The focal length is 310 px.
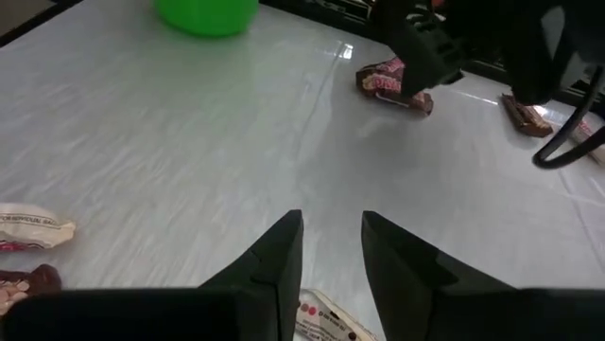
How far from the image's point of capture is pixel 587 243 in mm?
300

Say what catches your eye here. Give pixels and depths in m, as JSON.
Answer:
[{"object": "pale wrapper", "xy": [326, 322], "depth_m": 0.183}]

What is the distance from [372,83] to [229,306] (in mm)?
343

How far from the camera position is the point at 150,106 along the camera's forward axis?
0.885ft

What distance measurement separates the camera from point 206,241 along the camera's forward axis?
0.210m

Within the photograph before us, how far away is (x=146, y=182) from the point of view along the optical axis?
22.5 centimetres

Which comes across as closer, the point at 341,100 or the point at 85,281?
the point at 85,281

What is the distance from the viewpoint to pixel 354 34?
44.5 centimetres

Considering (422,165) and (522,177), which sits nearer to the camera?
(422,165)

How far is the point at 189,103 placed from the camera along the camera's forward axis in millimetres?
283

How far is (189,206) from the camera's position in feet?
0.729

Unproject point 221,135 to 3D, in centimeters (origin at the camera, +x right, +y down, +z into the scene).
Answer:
(-7.2, -3.2, 27.0)

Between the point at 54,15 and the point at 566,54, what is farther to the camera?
the point at 54,15

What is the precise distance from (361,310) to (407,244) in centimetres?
14.9

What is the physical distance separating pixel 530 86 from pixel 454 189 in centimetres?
11.1

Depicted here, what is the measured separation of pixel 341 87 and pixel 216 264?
24.5 centimetres

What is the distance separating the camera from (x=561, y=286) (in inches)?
10.28

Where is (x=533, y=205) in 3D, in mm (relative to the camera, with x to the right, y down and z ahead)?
(238, 34, 315)
